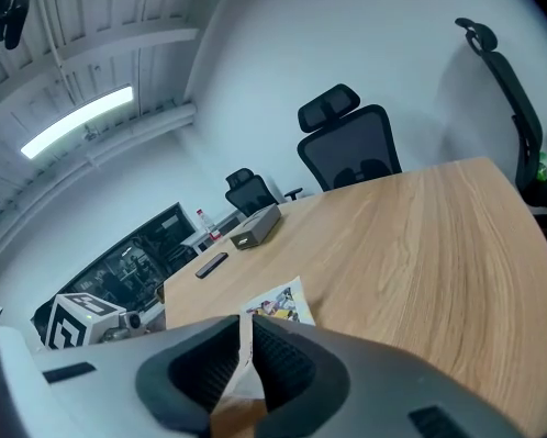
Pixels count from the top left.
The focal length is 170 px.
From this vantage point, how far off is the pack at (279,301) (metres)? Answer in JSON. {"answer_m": 0.23}
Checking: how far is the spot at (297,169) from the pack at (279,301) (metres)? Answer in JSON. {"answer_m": 1.69}
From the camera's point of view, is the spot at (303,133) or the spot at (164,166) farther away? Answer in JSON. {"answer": "spot at (164,166)"}
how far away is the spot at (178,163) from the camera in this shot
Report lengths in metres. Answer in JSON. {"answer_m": 2.54}
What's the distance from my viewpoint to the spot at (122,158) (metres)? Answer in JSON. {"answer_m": 1.99}
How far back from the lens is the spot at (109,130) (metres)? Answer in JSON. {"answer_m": 1.76}
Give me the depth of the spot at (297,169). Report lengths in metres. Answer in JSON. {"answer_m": 1.77}
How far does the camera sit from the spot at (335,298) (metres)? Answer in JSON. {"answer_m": 0.23}
